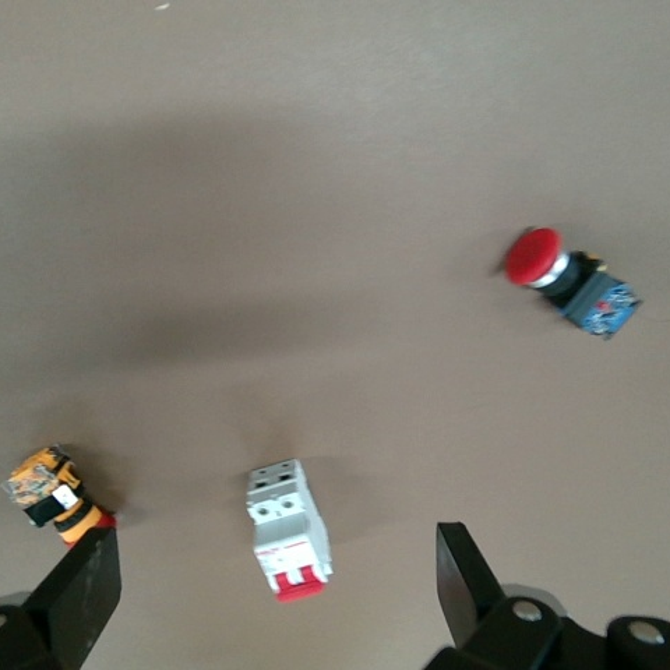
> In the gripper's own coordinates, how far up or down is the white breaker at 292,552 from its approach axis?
In the gripper frame, the vertical correction needed to align with the white breaker at 292,552 is 3.8 in down.
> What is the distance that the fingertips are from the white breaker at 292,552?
The fingertips are 7.6 in from the white breaker at 292,552.
